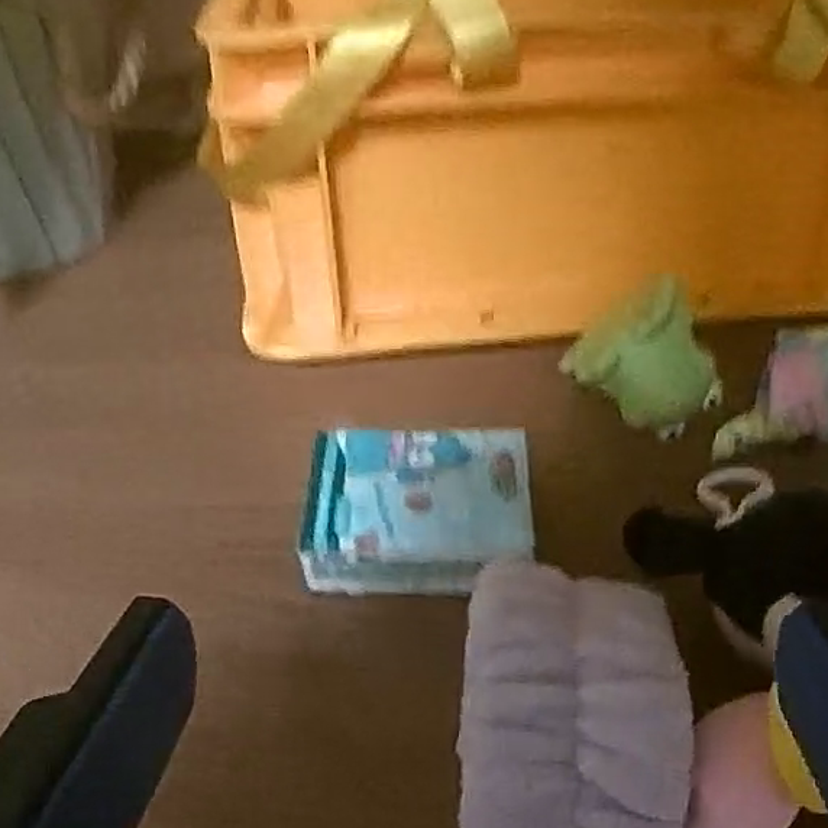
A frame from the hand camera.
Q: If a card slides sideways across the lens and the blue pack at (423,510) is still visible after the green toy at (647,358) is hidden, which side did the card come from, right or left?
A: Right
Q: To get the pink toy at (734,785) out of the picture by the shortest sideways route, do I slide it left or right?
A: Right
Q: If you ran a tape measure from the lens to each object, which of the pink toy at (734,785) or the sunflower vase at (18,155) would give the smaller reading?
A: The pink toy
Q: If a grayscale depth render shows close things white and distant things black, which would be whiter, the green toy at (647,358) or the pink toy at (734,785)?
A: The pink toy
Q: If you read the photo like a line of Hebrew text, does the sunflower vase at (18,155) come before or after the middle?
A: After
Q: To swap the places of the black plush at (799,546) and the blue pack at (423,510), which way in the image must the blue pack at (423,510) move, left or right?
A: Right
